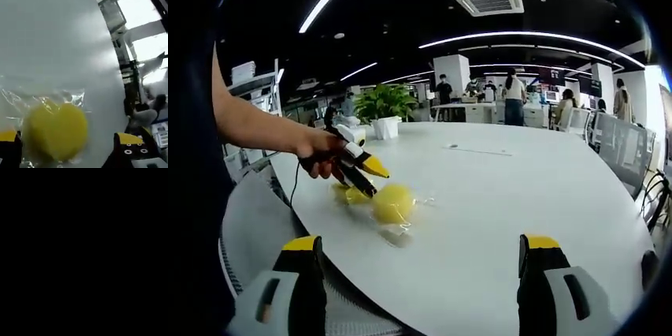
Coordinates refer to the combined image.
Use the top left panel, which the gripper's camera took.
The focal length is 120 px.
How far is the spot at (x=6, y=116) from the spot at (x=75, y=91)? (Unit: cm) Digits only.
14.5
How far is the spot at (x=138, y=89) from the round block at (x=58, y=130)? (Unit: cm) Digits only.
76.6
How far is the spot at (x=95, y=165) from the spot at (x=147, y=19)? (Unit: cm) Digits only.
472.7
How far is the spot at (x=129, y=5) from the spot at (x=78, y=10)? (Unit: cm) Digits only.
468.2
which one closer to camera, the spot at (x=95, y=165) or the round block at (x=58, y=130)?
round block at (x=58, y=130)
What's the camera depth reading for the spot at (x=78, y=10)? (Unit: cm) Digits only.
36.3
